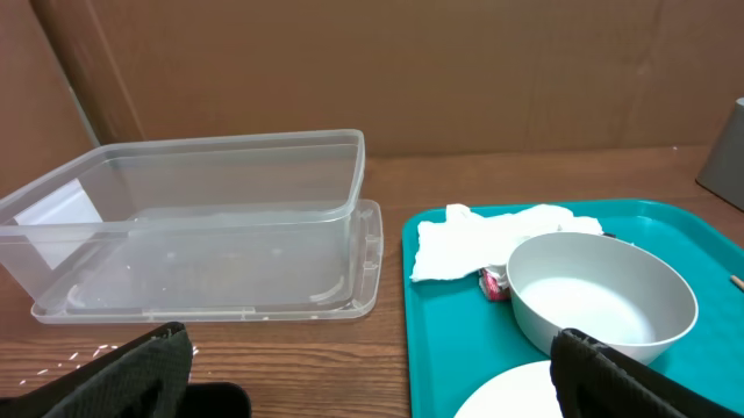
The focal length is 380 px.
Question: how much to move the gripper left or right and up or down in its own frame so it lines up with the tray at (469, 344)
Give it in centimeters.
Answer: Right by 7.3 cm, down by 14.7 cm.

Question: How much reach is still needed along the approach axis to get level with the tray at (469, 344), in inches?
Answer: About 5.6 in.

